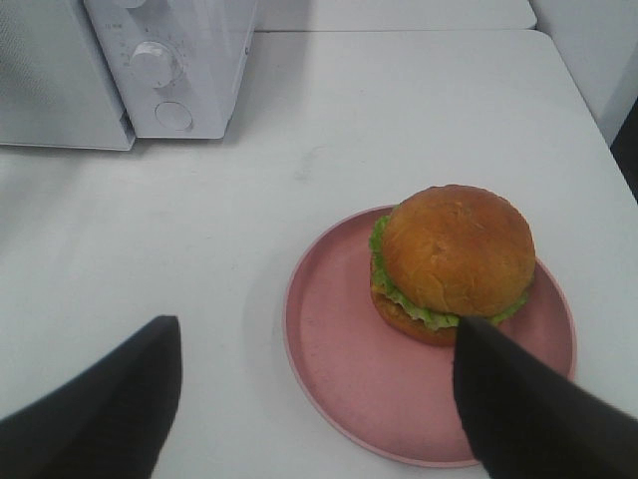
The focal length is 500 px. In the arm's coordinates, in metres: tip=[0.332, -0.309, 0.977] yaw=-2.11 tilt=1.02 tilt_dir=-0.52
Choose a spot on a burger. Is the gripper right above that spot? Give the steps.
Burger: at (454, 261)
Spot straight below the gripper: below the image
Gap right in the image ~ 0.081 m
Gap up in the image ~ 0.115 m
Image right, in the arm's axes = (cos(yaw), sin(yaw)) = (cos(-2.11), sin(-2.11)) = (-0.513, -0.858)
Image up, in the arm's axes = (-sin(yaw), cos(yaw)) = (0.858, -0.513)
Move = gap right * image right + gap up * image up = 0.081 * (-0.513, -0.858) + 0.115 * (0.858, -0.513) = (0.057, -0.128) m
Goal = tip + move = (0.332, -0.309) + (0.057, -0.128) = (0.389, -0.437) m
Length of the move = sqrt(0.057**2 + (-0.128)**2) = 0.140 m
Lined up (within 0.02 m)? 0.140 >= 0.02, so no
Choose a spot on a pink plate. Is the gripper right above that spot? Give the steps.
Pink plate: at (339, 350)
Spot straight below the gripper: below the image
Gap right in the image ~ 0.013 m
Gap up in the image ~ 0.101 m
Image right, in the arm's axes = (cos(yaw), sin(yaw)) = (cos(-2.11), sin(-2.11)) = (-0.513, -0.858)
Image up, in the arm's axes = (-sin(yaw), cos(yaw)) = (0.858, -0.513)
Move = gap right * image right + gap up * image up = 0.013 * (-0.513, -0.858) + 0.101 * (0.858, -0.513) = (0.080, -0.063) m
Goal = tip + move = (0.332, -0.309) + (0.080, -0.063) = (0.412, -0.372) m
Length of the move = sqrt(0.080**2 + (-0.063)**2) = 0.102 m
Lined up (within 0.02 m)? 0.102 >= 0.02, so no
